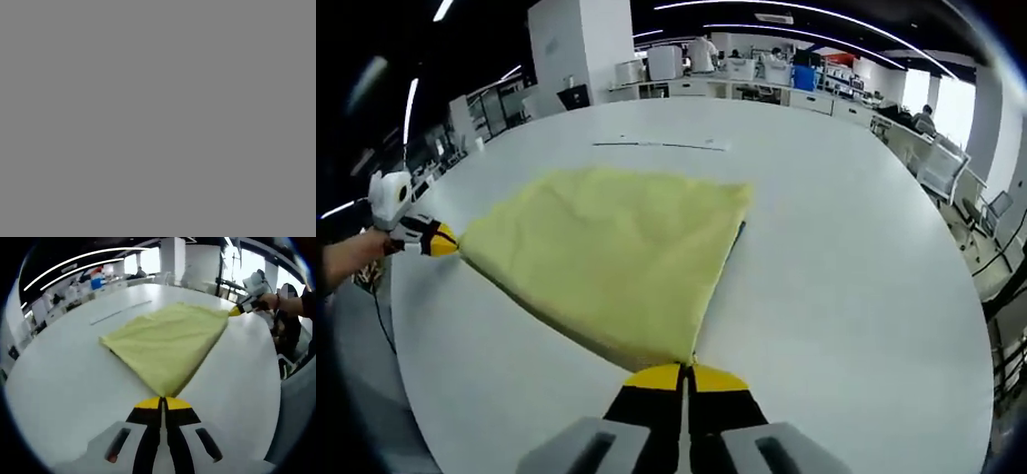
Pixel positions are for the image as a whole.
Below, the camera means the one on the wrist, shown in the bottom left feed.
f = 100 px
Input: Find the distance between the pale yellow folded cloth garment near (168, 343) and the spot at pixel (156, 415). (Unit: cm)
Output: About 14.3 centimeters.
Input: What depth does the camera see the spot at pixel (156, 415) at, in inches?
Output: About 3.1 inches.
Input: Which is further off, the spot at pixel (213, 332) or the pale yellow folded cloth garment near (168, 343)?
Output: The spot at pixel (213, 332).
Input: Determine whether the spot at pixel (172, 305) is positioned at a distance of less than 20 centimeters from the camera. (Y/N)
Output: N.
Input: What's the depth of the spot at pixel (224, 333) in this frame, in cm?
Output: About 24.3 centimeters.
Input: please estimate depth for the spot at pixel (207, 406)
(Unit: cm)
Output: About 11.9 centimeters.
